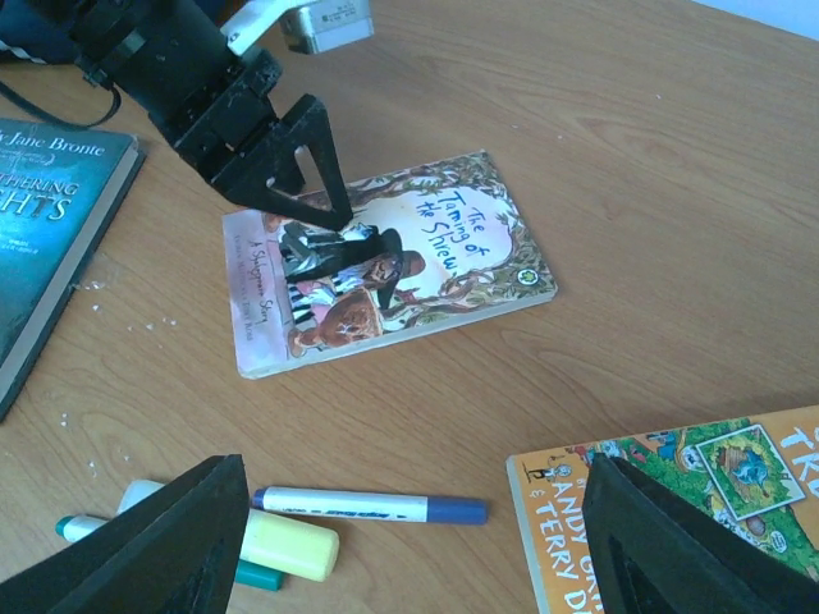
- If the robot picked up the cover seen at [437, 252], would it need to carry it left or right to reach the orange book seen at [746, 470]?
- Right
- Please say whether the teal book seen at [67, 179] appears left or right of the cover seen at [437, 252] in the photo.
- Left
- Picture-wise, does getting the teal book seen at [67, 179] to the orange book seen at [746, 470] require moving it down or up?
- Down
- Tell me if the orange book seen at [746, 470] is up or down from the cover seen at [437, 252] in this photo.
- Down
